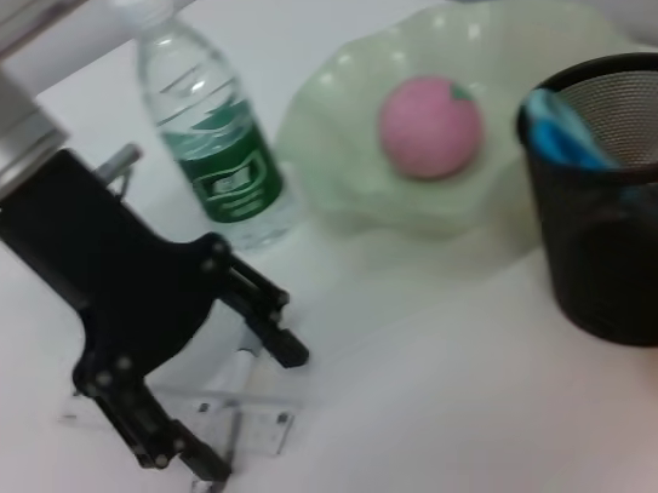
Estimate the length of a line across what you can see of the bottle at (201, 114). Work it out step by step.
Actual size ≈ 5.5 cm
Edges: (161, 135), (243, 92)
Size in pixels = √((243 − 161)² + (135 − 92)²) = 93 px
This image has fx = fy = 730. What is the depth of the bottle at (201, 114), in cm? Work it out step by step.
Distance = focal length × actual size ÷ size in pixels = 730 × 5.5 ÷ 93 = 43.2 cm
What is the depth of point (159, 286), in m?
0.308
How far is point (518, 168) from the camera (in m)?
0.365
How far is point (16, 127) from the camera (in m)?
0.282
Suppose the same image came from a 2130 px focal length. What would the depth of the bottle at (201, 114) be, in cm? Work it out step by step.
Distance = focal length × actual size ÷ size in pixels = 2130 × 5.5 ÷ 93 = 126.0 cm
